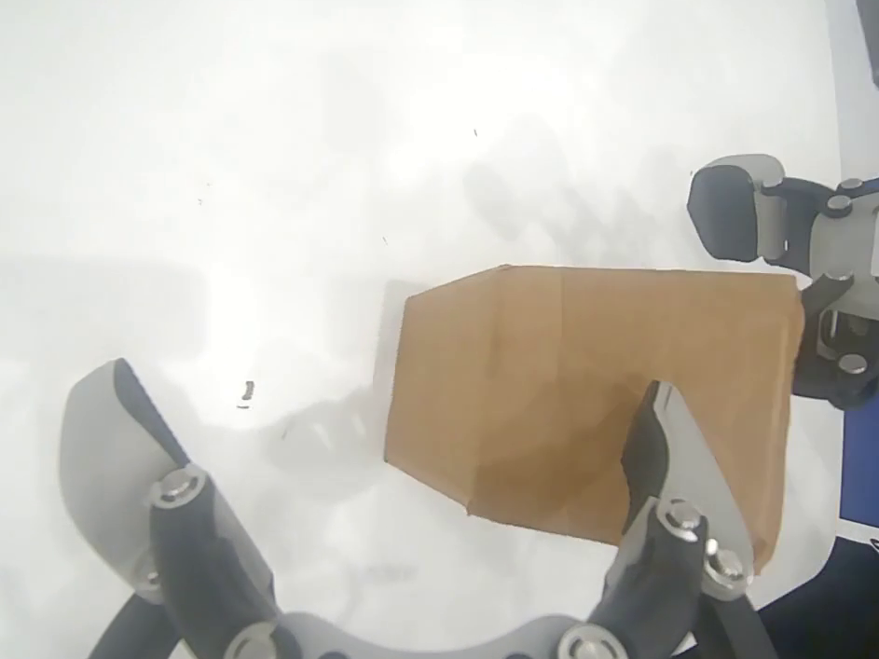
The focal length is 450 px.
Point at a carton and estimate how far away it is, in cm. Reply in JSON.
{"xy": [597, 359], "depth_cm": 13.2}
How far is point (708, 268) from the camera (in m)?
0.306
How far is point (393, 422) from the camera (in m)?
0.199
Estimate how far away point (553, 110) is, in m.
0.245
